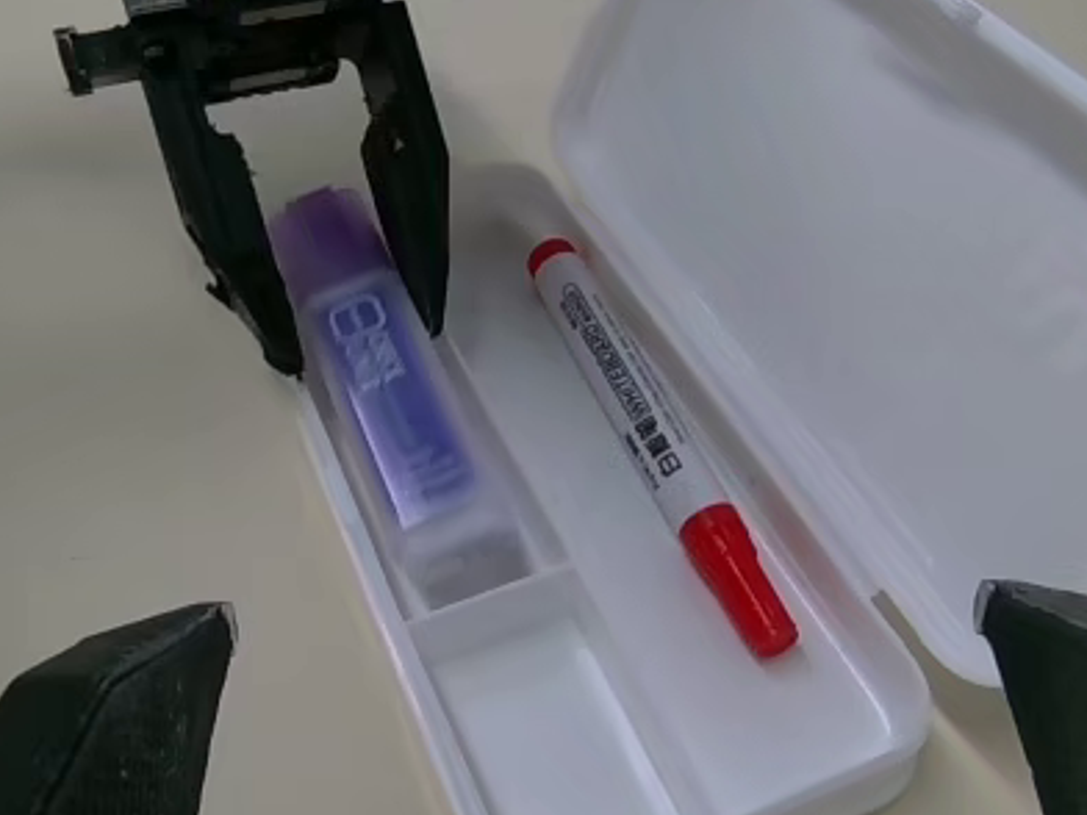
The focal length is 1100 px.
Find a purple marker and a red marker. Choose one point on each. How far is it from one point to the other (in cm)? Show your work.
Purple marker: at (447, 528), depth ≈ 22.3 cm
Red marker: at (694, 505), depth ≈ 22.7 cm
Gap across the image ≈ 5.1 cm
Depth gap = 22.7 - 22.3 = 0.4 cm
Straight-line distance = √(gap across the image² + depth gap²) = √(5.1² + 0.4²) = 5.1 cm
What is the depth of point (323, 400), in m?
0.258
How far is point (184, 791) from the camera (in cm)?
8.9
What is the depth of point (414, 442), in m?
0.231
